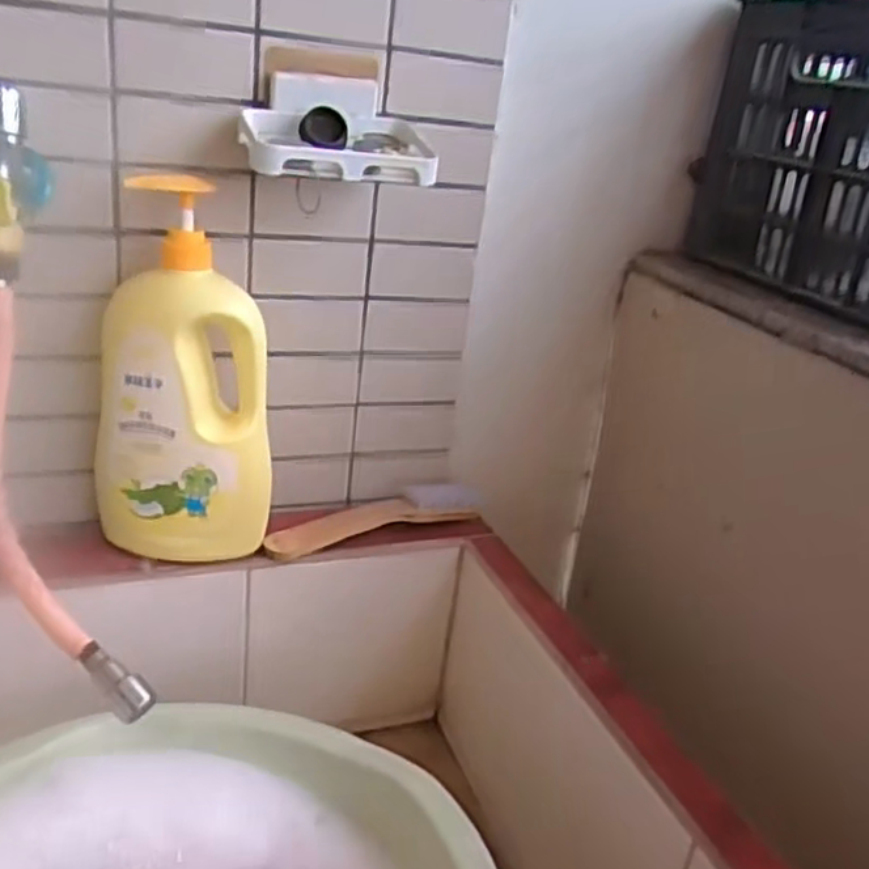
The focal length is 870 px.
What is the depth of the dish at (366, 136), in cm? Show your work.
Edges: (237, 138), (434, 152)
Real span ≈ 13.9 cm
Apparent span = √((434 - 237)² + (152 - 138)²) = 197 px
Distance from the camera = focal length × real span / apparent span = 870 × 13.9 / 197 = 61.4 cm
